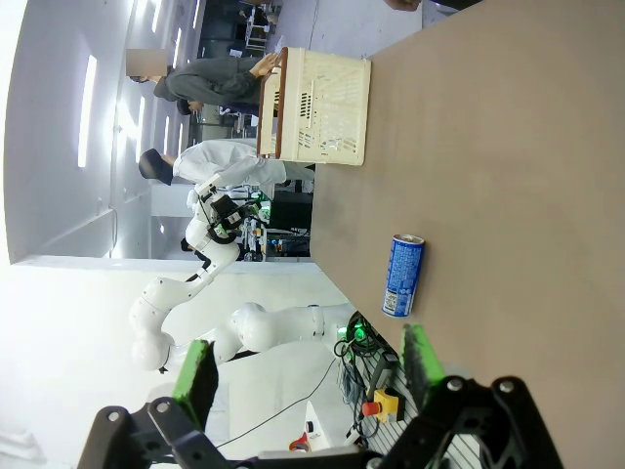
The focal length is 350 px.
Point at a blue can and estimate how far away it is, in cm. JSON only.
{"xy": [408, 248], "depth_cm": 54.0}
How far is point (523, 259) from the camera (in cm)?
35.2
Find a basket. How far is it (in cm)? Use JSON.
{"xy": [315, 92], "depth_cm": 71.8}
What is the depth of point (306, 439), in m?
1.31
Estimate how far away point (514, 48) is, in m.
0.34
